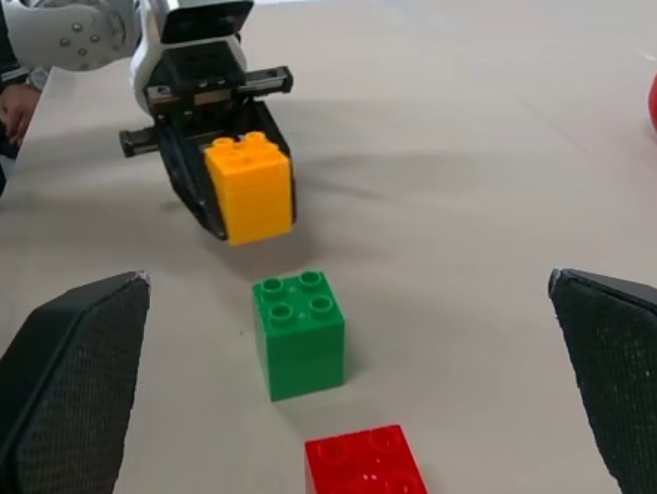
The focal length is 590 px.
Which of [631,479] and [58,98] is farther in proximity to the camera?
[58,98]

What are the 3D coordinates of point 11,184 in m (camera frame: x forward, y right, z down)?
(0.369, -0.206, -0.040)

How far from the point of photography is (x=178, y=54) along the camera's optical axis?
0.928ft

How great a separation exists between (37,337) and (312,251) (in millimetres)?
240

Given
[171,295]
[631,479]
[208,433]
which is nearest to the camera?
[631,479]

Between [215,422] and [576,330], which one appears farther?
[215,422]

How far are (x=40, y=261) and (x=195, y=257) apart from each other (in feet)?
0.272

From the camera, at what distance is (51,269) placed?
29.9 centimetres

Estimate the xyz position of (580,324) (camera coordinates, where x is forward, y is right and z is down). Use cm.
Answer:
(9.4, 3.9, 1.2)

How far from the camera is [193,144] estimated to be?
0.286m

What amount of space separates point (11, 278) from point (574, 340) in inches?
11.13

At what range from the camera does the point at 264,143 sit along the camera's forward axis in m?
0.265

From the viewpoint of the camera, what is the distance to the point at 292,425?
0.226 m

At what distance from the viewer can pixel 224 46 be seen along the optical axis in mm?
296

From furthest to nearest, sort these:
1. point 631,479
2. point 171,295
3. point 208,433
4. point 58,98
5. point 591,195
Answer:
point 58,98
point 591,195
point 171,295
point 208,433
point 631,479

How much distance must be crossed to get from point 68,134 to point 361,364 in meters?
0.309

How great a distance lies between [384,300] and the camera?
279 mm

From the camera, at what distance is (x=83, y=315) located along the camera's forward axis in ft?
0.243

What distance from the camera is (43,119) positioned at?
1.519 ft

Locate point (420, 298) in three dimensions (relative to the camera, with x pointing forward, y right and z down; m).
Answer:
(0.280, 0.043, 0.024)

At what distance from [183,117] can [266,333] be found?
135 mm

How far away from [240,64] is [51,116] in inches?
9.82

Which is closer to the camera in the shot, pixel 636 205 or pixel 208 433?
pixel 208 433
